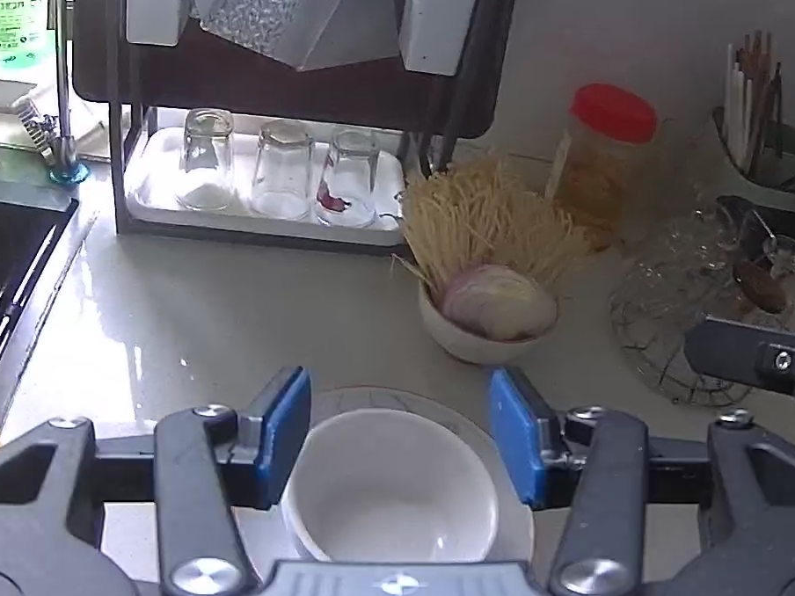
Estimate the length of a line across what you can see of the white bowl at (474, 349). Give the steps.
Physical size ~ 8.6 cm
Edges: (420, 315), (524, 353)
Size in the image = sqrt((524 - 420)**2 + (353 - 315)**2) = 111 px
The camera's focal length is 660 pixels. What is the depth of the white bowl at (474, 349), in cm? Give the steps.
Distance from the camera = focal length * physical size / size in the image = 660 * 8.6 / 111 = 51.1 cm
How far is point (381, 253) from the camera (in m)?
0.637
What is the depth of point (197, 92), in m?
0.583
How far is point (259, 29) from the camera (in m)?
0.492
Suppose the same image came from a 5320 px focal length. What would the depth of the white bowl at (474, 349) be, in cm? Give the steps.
Distance from the camera = focal length * physical size / size in the image = 5320 * 8.6 / 111 = 412.2 cm
